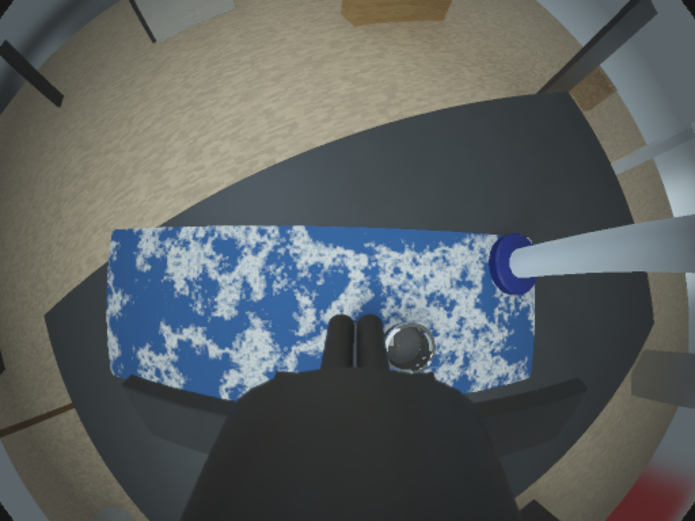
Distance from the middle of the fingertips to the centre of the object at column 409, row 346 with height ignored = 98 mm
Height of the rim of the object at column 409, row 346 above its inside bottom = 29 mm
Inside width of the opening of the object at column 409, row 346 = 54 mm
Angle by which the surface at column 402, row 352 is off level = 0 degrees
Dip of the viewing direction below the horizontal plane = 81 degrees
